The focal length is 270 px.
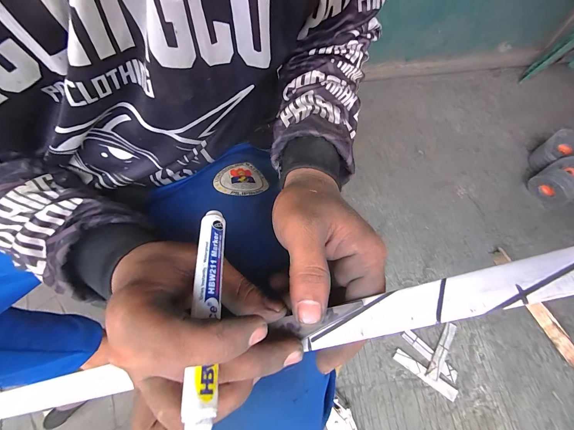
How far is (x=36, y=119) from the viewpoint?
0.21 meters

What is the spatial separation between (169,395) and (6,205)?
206 mm

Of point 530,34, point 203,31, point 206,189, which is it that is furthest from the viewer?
point 530,34

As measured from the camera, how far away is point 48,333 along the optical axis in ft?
1.33

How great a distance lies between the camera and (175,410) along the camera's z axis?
0.13 m

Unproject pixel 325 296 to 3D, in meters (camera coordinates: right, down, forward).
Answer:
(0.021, 0.045, 0.151)

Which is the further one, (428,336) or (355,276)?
(428,336)

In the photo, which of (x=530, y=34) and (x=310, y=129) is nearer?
(x=310, y=129)

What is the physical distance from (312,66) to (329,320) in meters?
0.23

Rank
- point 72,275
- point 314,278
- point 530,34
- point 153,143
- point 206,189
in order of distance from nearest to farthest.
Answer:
point 314,278, point 72,275, point 153,143, point 206,189, point 530,34

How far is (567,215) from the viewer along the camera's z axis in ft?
2.34

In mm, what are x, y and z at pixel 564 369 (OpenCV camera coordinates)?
(571, 320, 563)

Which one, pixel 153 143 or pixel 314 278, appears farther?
pixel 153 143

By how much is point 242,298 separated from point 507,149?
0.98 meters

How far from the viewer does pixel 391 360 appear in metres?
0.59

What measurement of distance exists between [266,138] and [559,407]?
2.519 feet

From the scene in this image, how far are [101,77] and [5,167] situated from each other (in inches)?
5.49

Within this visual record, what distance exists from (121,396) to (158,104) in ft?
2.03

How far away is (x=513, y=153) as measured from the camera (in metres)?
0.81

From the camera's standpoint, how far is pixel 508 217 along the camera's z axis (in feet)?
2.38

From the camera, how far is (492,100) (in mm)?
917

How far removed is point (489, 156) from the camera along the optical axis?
0.83m

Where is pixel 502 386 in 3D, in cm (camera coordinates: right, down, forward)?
(44.5, 35.5, 56.4)
